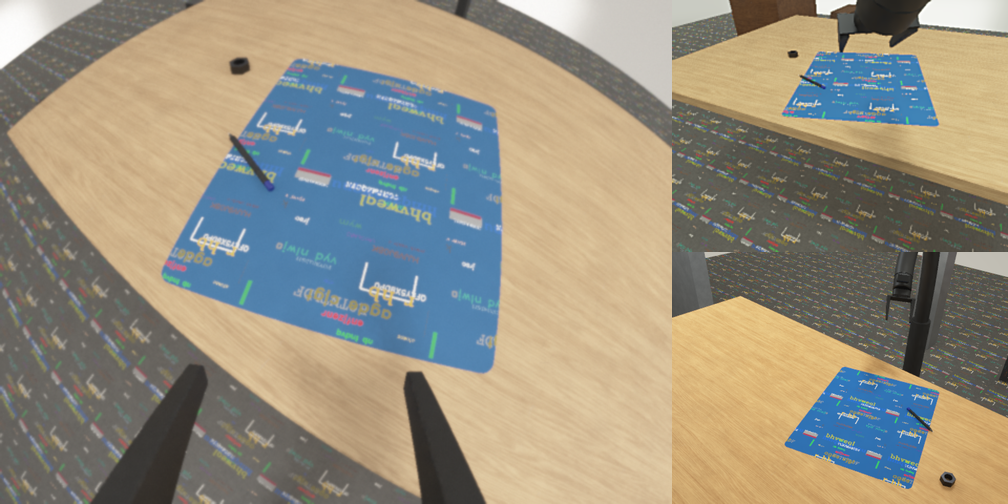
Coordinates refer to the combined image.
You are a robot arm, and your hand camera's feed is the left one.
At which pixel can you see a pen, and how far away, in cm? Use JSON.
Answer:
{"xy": [251, 163], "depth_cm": 40.3}

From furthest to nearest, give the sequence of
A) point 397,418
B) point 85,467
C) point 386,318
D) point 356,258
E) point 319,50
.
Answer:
point 85,467, point 319,50, point 356,258, point 386,318, point 397,418

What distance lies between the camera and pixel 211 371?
1.093 m

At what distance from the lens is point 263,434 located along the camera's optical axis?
1.007 m

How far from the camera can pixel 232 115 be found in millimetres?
459

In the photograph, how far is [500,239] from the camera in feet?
1.257

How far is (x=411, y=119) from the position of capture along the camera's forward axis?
0.474 metres

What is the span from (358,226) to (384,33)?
1.594ft

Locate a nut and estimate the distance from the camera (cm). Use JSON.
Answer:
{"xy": [239, 65], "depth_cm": 49.8}

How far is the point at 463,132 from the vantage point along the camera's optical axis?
0.472 meters

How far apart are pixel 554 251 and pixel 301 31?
0.604 m

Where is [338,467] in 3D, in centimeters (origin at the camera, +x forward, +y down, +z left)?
(96.9, 69.3, -0.8)

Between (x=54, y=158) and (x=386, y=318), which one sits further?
(x=54, y=158)

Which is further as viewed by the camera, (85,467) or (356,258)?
(85,467)

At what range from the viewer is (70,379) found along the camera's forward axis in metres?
1.005

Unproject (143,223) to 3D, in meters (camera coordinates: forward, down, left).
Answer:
(0.364, -0.033, 0.226)

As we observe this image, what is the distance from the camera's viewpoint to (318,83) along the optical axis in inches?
19.87

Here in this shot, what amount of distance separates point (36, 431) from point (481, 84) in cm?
180.1

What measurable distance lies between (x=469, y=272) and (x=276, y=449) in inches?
37.00
